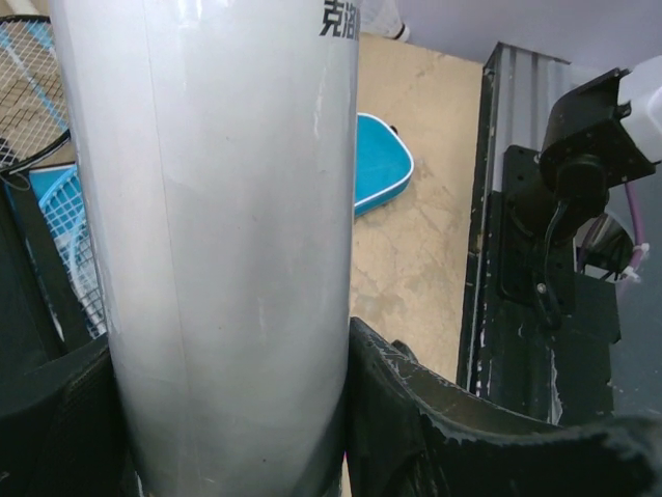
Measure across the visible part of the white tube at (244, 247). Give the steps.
Physical size ≈ 5.2 cm
Opposite edges: (93, 247), (350, 247)
Size in pixels = 350 − 93 = 257 px
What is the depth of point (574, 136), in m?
0.34
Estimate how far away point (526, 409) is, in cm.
36.2
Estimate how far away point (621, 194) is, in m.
0.49
